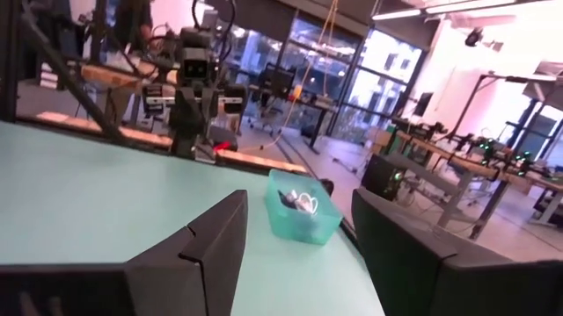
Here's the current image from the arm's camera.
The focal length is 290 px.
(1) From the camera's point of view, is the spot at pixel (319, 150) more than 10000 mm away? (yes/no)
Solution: No
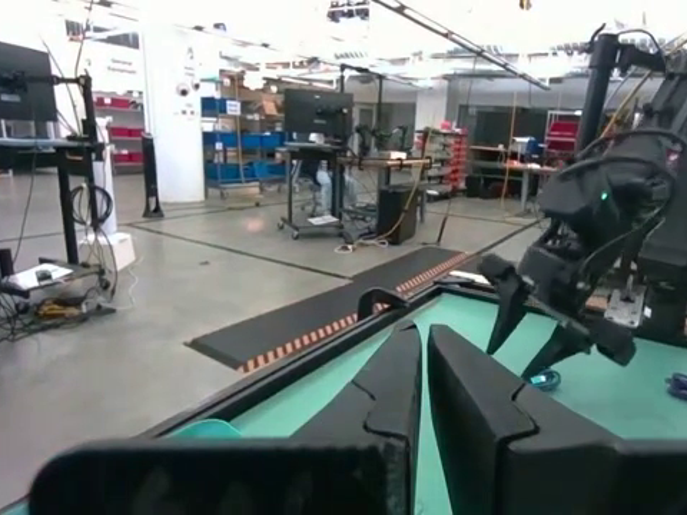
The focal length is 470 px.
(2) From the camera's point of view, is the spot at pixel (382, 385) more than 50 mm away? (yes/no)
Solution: Yes
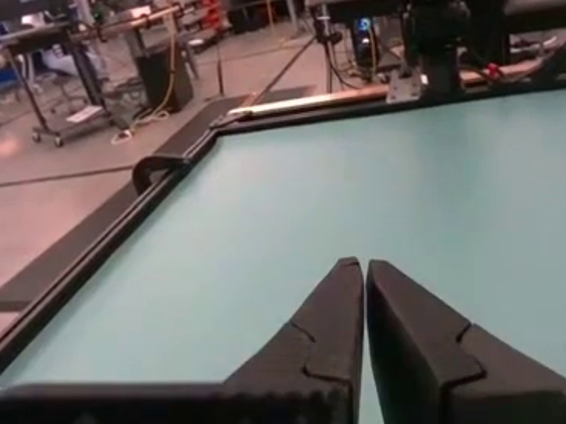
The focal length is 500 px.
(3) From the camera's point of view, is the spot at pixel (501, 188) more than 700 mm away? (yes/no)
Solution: No
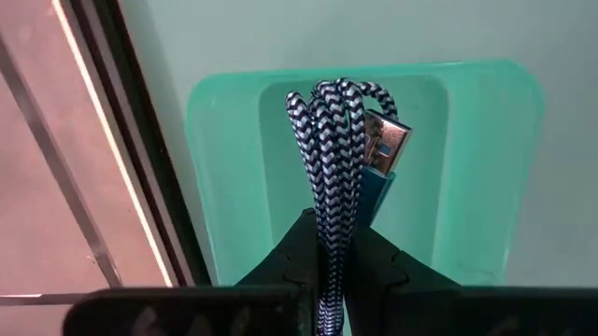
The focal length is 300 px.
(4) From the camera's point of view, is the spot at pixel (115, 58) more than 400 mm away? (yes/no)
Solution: No
